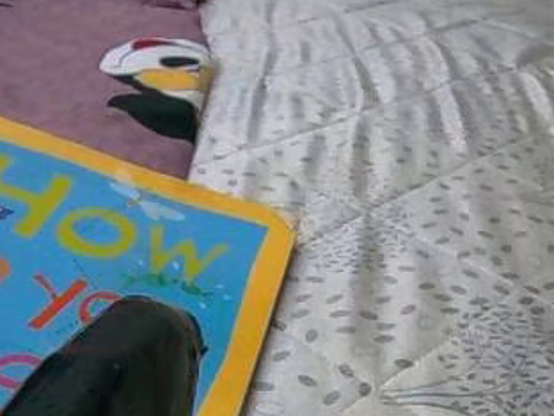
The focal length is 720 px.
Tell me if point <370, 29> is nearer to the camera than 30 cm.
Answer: No
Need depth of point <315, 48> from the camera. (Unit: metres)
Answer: 0.617 m.
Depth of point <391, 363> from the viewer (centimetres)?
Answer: Depth: 28.0 cm.
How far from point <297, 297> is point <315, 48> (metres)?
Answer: It comes to 0.345 m.
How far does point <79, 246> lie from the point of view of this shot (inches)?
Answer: About 11.9 in.
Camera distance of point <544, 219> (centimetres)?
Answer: Estimated at 38.4 cm.
